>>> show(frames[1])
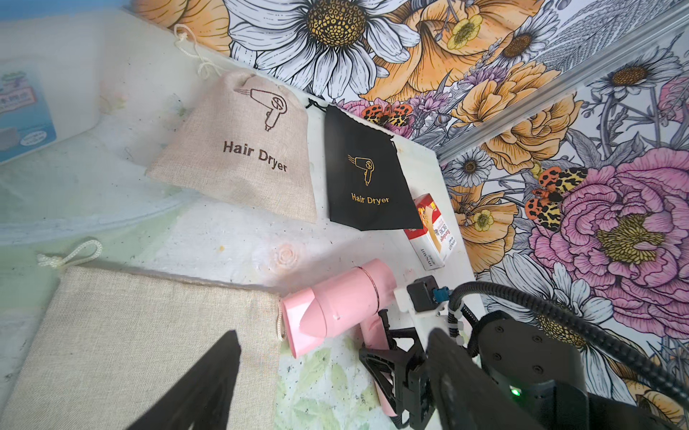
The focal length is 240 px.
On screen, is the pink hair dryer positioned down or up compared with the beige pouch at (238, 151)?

down

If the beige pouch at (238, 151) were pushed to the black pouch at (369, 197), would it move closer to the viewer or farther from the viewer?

farther

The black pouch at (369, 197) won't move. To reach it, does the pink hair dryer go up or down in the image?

up

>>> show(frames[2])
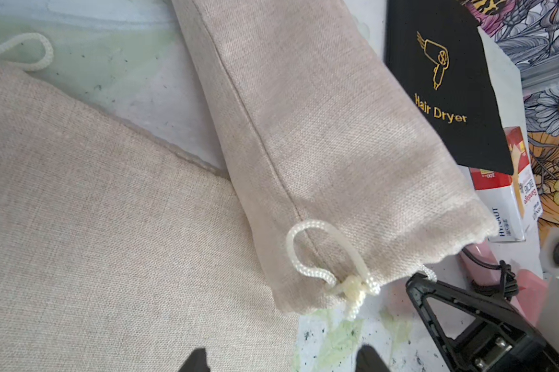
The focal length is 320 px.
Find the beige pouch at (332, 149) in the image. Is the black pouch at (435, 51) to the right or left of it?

right

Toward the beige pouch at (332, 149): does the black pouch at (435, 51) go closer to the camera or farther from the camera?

closer

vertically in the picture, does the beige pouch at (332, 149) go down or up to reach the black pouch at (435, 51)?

up

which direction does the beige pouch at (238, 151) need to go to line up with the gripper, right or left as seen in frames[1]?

right

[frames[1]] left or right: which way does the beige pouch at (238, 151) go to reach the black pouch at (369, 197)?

right

